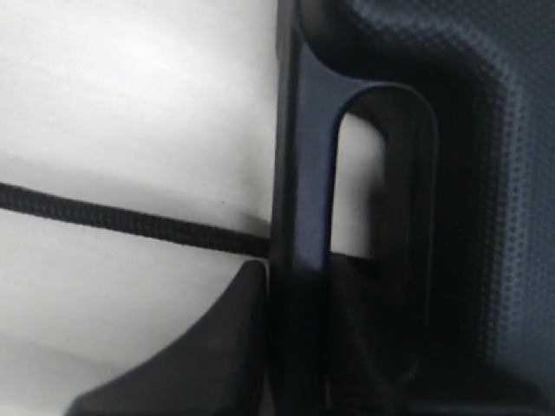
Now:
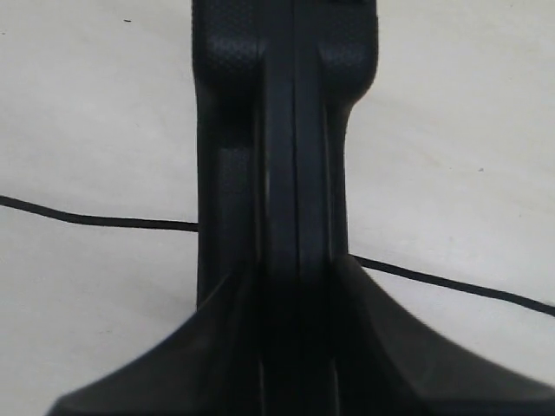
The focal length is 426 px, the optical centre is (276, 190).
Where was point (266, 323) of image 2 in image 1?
moved
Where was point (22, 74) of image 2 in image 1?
out of view
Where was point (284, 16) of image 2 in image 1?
moved
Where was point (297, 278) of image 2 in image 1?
moved
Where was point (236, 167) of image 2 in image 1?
moved
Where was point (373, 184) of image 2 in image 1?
out of view
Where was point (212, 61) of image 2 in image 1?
moved
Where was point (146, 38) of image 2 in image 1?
out of view
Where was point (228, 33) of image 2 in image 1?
moved
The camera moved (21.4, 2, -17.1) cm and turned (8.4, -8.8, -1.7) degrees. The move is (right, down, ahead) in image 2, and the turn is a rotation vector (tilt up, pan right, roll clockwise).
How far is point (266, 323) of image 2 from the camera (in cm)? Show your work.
Match in image 1: it moved, so can't triangulate
Depth ≈ 11.0 cm
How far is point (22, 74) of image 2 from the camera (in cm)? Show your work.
Match in image 1: out of view, so can't triangulate
Depth ≈ 32.2 cm
